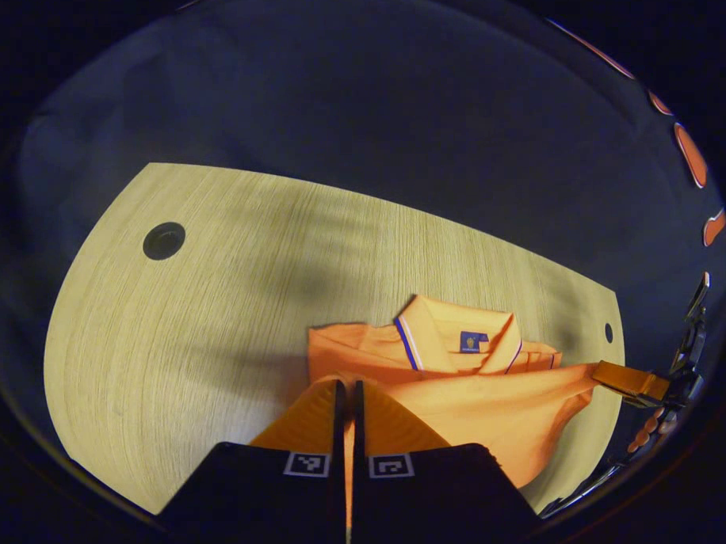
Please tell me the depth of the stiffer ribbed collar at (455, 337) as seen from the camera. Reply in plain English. Around 0.282 m.
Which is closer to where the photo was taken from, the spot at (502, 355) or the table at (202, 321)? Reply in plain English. That would be the table at (202, 321).
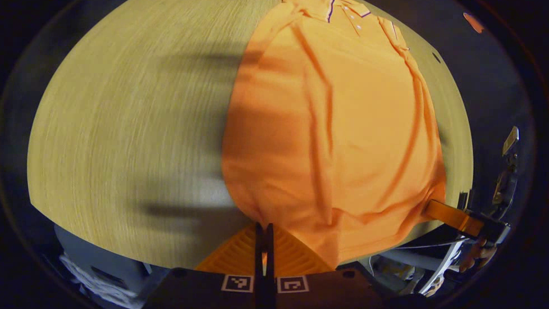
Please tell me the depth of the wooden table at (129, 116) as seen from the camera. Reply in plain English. Around 0.124 m.
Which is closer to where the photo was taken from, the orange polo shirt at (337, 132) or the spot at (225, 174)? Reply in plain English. That would be the spot at (225, 174).
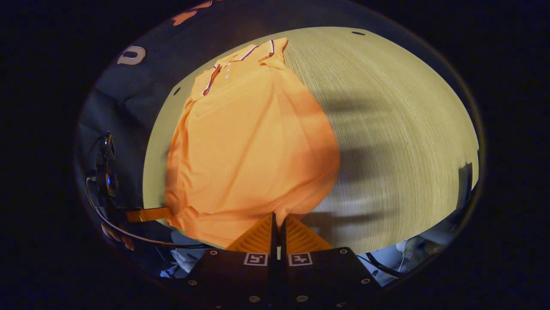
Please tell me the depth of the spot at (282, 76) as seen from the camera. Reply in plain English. Around 0.199 m.
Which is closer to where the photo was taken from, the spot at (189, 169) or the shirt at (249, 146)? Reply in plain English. That would be the shirt at (249, 146).
